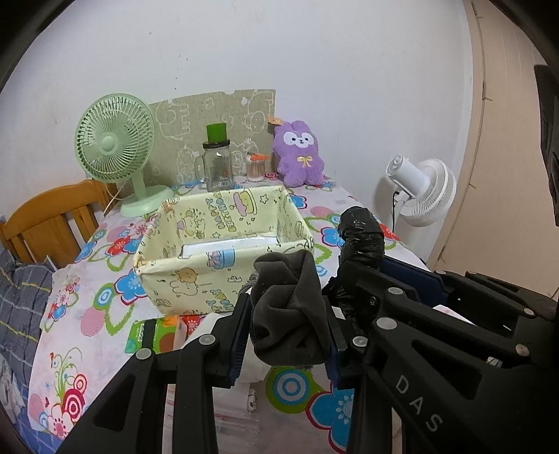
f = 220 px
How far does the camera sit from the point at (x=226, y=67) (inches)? I'd say 18.1 inches.
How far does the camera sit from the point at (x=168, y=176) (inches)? I'd say 24.1 inches.
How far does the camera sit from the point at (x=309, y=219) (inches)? I'd say 17.4 inches.
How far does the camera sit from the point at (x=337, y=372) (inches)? I'd say 2.5 inches.
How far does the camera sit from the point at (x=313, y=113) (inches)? I'd say 24.0 inches.
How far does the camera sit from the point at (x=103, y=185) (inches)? I'd say 19.7 inches.
